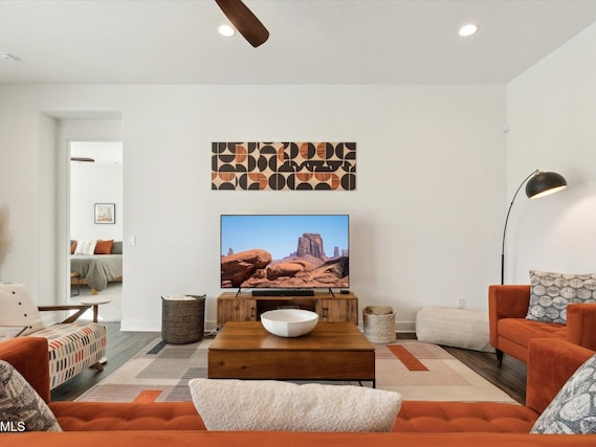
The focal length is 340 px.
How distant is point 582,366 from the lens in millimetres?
1055

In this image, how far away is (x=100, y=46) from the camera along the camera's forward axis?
9.74ft

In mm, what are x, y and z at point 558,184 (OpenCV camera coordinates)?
(2107, -313, 2813)

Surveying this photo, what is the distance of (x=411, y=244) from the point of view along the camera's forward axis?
12.6 feet

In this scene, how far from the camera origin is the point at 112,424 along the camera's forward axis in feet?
3.99

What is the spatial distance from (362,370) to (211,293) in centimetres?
221

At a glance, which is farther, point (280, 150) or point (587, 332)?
point (280, 150)

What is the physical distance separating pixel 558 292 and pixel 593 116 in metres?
1.46

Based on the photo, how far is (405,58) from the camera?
328 cm

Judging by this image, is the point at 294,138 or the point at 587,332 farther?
the point at 294,138

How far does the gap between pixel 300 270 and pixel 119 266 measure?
4.98 metres

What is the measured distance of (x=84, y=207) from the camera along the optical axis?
7.82 m

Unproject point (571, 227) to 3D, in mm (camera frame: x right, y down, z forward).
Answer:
(2366, 37, 3017)

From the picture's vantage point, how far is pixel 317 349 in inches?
80.1

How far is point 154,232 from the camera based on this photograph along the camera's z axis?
147 inches

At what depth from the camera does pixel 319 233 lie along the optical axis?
359cm

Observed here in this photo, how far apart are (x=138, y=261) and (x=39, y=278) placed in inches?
47.4

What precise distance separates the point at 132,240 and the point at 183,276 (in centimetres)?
71

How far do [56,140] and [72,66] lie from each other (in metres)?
1.16

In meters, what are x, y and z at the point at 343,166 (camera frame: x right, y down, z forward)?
(0.50, -0.64, 3.83)

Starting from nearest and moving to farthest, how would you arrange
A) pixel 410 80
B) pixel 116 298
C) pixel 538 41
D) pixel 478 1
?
1. pixel 478 1
2. pixel 538 41
3. pixel 410 80
4. pixel 116 298

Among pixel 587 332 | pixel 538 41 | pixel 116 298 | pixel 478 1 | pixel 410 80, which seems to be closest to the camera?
pixel 587 332

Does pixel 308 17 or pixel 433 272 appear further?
pixel 433 272
